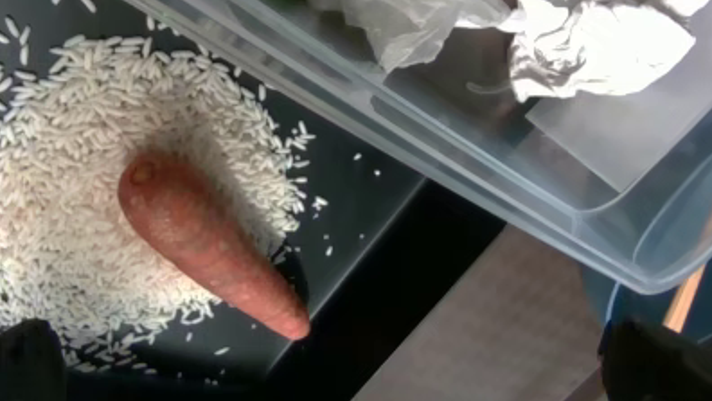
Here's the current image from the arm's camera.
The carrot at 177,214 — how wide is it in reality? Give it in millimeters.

23

